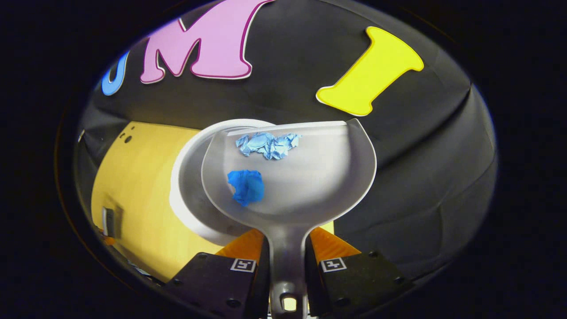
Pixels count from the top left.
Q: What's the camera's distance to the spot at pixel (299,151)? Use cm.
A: 19.2 cm
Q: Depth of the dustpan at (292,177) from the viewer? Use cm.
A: 18.2 cm
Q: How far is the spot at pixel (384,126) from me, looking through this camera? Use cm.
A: 34.2 cm
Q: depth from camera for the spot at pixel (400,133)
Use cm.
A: 34.6 cm
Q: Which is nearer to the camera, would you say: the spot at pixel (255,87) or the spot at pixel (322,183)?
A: the spot at pixel (322,183)
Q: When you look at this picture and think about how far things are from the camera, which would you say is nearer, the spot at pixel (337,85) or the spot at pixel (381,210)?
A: the spot at pixel (337,85)
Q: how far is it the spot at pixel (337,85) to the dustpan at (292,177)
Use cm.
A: 24.7 cm
